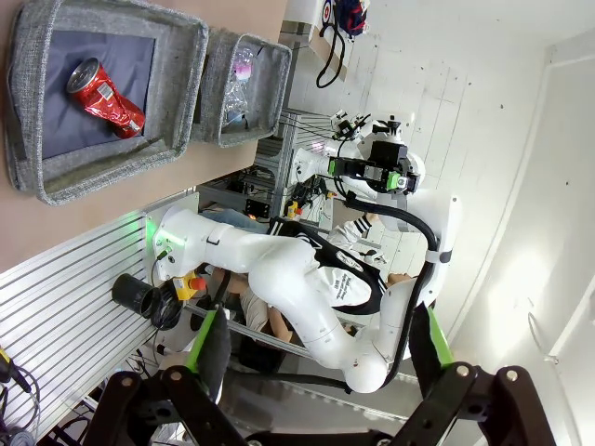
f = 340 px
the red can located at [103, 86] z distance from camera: 33cm
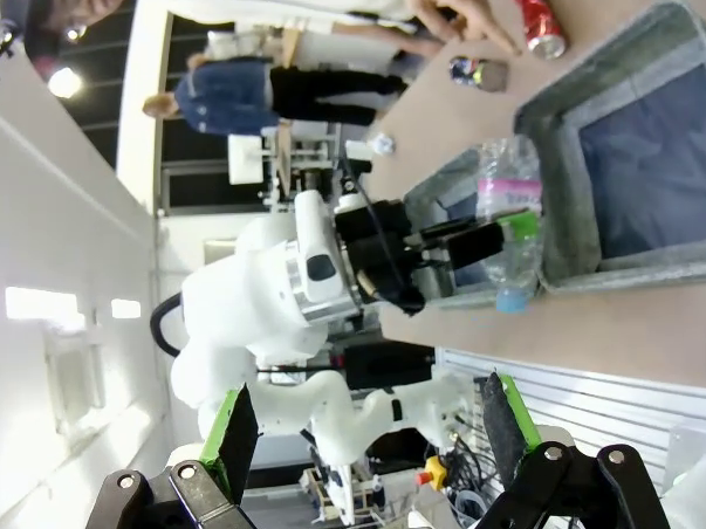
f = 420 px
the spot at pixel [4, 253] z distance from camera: 189cm
